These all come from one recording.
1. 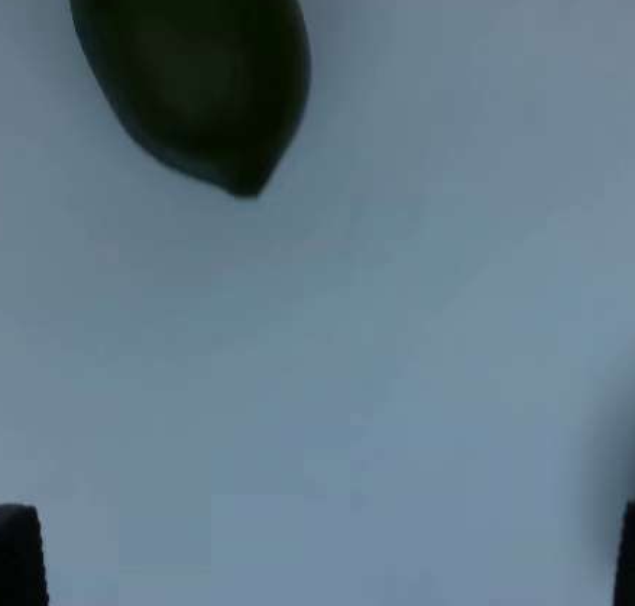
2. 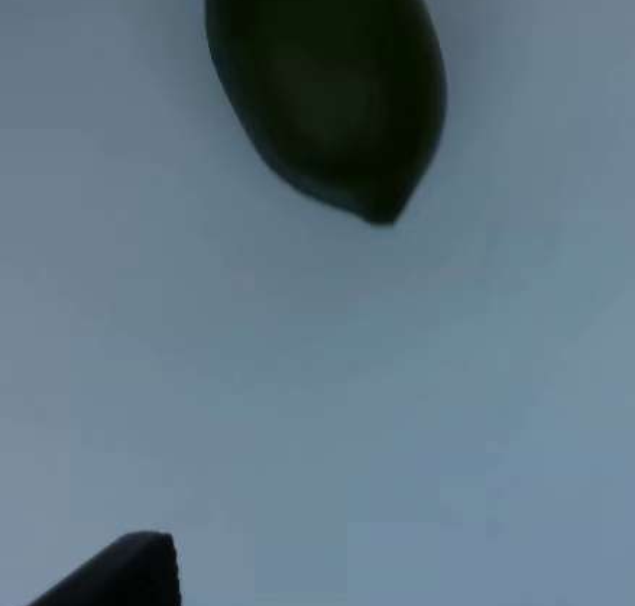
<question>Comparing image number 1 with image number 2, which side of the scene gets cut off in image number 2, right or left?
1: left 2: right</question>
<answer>2</answer>
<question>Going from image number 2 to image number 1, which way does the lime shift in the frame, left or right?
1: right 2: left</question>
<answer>2</answer>
